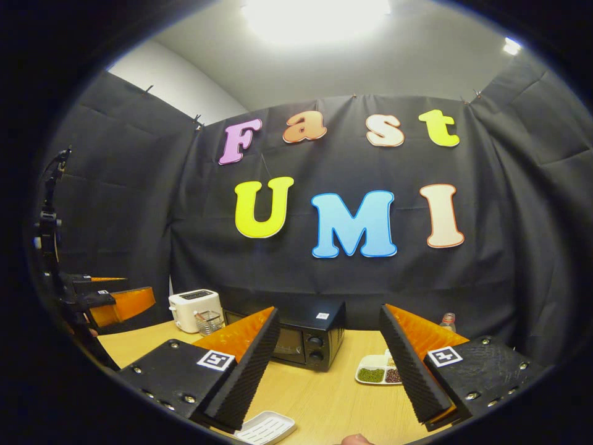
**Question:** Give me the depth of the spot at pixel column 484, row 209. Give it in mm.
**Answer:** 541 millimeters

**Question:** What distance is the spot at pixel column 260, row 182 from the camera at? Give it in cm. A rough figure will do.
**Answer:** 96 centimeters

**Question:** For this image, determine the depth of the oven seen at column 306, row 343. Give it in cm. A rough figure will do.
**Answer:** 39 centimeters

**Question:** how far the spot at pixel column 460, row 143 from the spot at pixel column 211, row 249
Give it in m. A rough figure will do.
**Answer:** 1.41 meters

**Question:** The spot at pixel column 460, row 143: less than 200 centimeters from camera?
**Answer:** yes

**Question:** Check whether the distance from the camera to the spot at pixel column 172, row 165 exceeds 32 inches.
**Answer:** yes

